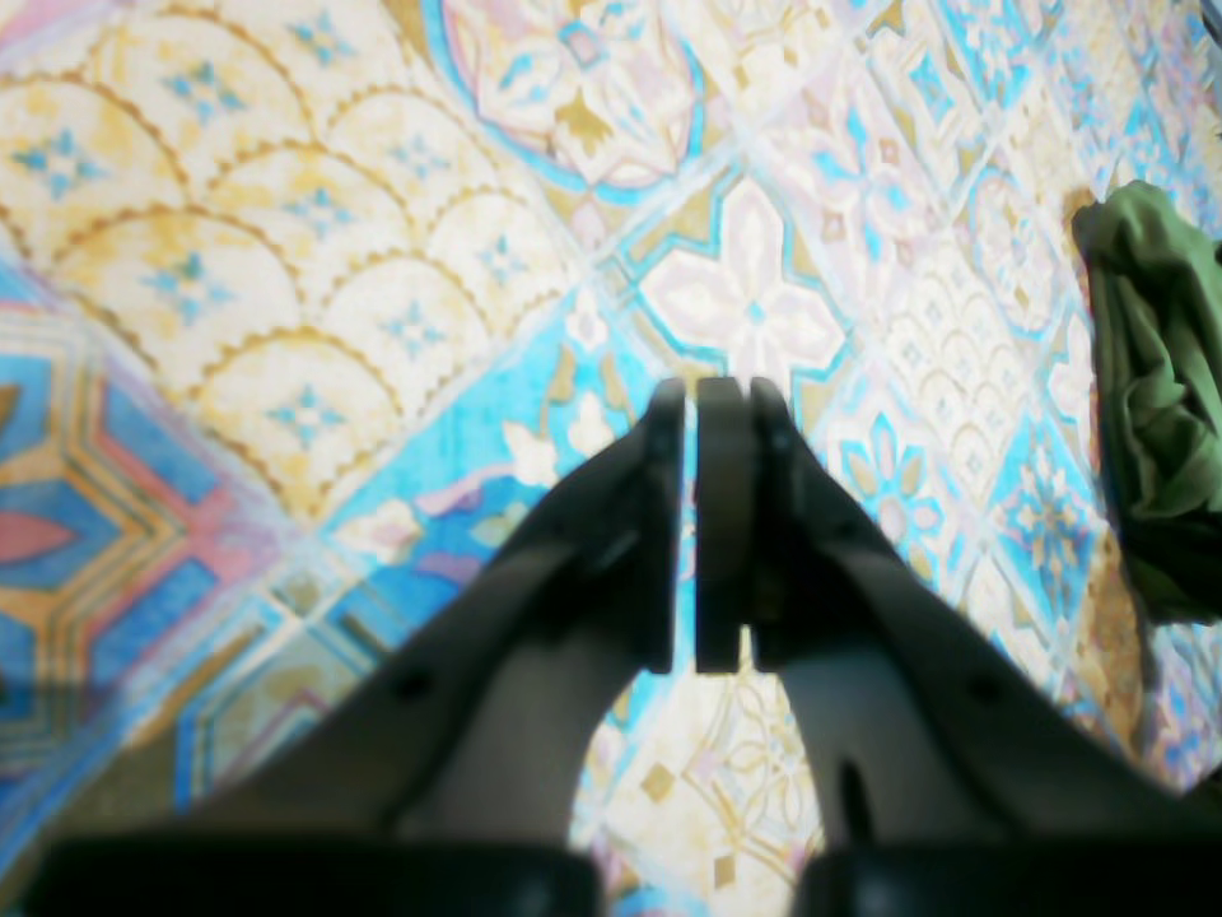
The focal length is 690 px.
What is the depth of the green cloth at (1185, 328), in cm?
40.9
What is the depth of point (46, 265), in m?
0.11
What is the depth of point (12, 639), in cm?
10.3
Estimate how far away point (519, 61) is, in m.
0.18
